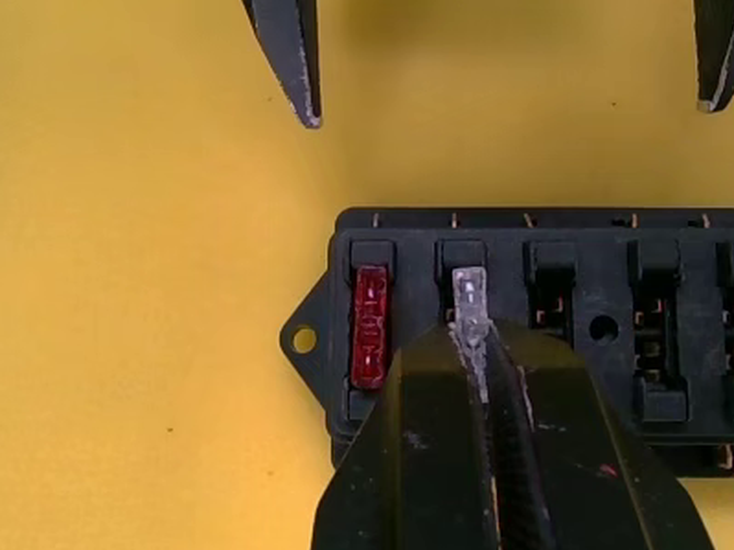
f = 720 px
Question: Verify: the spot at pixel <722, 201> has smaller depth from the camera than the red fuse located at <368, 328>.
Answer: No.

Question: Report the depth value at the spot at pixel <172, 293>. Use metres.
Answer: About 0.155 metres.

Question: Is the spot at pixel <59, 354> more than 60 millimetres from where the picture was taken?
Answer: Yes.

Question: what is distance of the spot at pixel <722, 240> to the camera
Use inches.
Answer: About 4.9 inches.

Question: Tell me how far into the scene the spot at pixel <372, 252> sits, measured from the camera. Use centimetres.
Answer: About 12.9 centimetres.

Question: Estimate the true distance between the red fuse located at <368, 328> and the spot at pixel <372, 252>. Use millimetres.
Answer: About 13 millimetres.

